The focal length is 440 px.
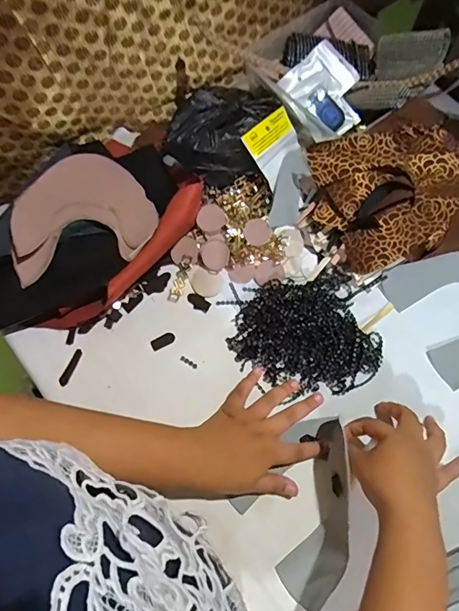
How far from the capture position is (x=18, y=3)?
0.423m

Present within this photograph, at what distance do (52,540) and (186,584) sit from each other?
10.4cm

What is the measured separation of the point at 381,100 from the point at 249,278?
28.5 centimetres

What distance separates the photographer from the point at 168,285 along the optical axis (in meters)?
0.526

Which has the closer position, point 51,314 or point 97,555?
point 97,555

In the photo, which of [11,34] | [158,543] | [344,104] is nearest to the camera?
[158,543]

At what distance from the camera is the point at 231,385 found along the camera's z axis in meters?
0.478

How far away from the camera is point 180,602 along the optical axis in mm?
229

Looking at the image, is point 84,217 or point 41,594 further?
point 84,217

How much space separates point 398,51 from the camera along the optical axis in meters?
0.571

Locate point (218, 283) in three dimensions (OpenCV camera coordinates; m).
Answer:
(-0.013, -0.027, 0.526)

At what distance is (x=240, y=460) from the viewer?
408mm

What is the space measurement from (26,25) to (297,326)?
1.371ft

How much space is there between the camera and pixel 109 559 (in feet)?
0.634

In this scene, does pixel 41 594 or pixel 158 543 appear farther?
pixel 158 543

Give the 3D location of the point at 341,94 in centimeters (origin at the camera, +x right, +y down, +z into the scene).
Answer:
(14.8, -27.9, 57.6)

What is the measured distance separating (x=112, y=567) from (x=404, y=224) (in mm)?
433

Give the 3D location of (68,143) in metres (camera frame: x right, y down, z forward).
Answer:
(-0.222, -0.223, 0.599)

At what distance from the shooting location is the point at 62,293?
0.487 metres

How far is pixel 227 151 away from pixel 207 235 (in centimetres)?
10.2

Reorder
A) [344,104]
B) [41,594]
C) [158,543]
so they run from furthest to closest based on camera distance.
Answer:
1. [344,104]
2. [158,543]
3. [41,594]

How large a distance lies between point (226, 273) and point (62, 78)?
0.980ft

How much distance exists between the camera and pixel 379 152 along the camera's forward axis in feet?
1.651
